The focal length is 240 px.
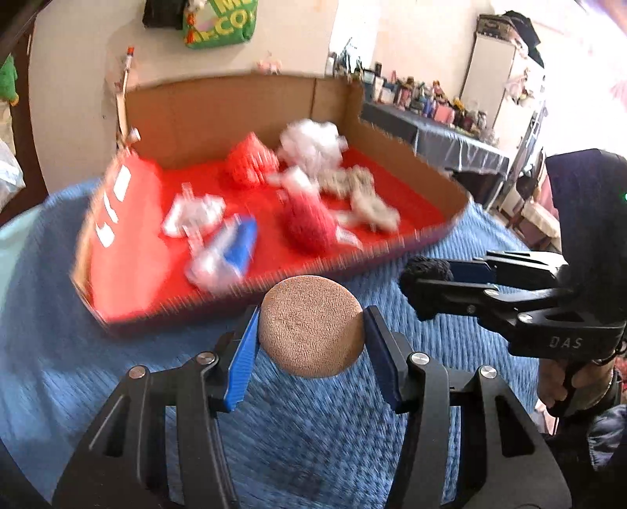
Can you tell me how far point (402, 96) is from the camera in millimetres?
1169

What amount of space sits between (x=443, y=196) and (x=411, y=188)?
0.054 m

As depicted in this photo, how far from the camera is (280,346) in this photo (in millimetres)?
104

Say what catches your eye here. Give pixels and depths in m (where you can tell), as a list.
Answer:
- blue towel (313, 439): 0.112 m
- clear packet (191, 211)
- white mesh pouf (311, 145)
- orange-red pouf (250, 160): 0.256 m
- cardboard box (243, 114): 0.297 m
- blue-and-white tube (231, 250): 0.171 m

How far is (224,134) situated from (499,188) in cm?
203.1

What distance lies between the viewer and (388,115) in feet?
2.989

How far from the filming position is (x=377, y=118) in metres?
0.978

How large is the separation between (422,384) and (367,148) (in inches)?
14.21

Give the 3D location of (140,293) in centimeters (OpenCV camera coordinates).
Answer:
(-12.5, 3.2, 14.4)

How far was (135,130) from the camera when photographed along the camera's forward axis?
0.705 feet

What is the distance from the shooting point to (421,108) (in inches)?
48.48

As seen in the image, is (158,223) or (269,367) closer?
(269,367)

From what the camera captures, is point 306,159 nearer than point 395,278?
No

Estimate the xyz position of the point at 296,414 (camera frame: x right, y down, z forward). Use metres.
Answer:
(-0.009, 0.100, 0.123)

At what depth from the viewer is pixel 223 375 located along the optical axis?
68mm

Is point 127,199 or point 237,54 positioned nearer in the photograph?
point 127,199

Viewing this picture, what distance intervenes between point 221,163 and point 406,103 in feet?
4.621

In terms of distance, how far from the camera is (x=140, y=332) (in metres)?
0.126
